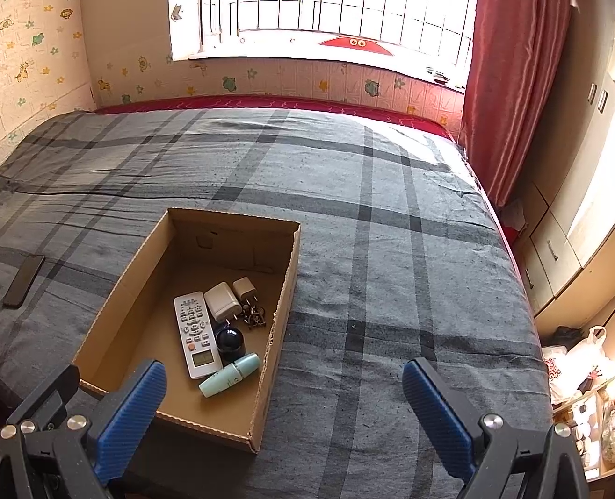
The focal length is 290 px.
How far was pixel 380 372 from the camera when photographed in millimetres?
363

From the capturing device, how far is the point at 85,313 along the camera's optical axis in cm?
38.1

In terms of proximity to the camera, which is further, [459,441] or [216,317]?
[216,317]

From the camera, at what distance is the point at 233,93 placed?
4.255ft

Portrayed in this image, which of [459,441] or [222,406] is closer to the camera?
[459,441]

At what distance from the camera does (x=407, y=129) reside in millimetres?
945

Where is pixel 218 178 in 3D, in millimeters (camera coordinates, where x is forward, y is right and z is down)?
(676, -217, -180)

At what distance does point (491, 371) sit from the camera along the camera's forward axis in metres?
0.358

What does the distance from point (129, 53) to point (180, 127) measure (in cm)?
91.6

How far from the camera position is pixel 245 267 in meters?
0.476

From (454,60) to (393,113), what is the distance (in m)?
0.880

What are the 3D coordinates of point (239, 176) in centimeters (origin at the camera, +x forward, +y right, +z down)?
(68.1, -16.5, -18.2)

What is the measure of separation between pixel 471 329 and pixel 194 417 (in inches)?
17.46

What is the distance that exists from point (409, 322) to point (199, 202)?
0.492 m

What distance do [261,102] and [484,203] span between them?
1.014m

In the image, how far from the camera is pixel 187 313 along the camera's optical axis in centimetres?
38.2

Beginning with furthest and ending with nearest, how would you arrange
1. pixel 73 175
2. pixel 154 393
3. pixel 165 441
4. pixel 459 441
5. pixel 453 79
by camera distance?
pixel 453 79 > pixel 73 175 > pixel 165 441 > pixel 154 393 > pixel 459 441

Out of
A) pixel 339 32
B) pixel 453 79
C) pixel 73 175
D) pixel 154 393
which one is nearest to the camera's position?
pixel 154 393

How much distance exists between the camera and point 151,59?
115.4 centimetres

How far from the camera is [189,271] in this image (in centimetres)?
46.5

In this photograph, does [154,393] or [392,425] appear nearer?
[154,393]

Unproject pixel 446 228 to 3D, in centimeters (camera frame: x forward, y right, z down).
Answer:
(60.0, 31.5, -5.4)

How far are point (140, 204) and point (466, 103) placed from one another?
127.7 cm
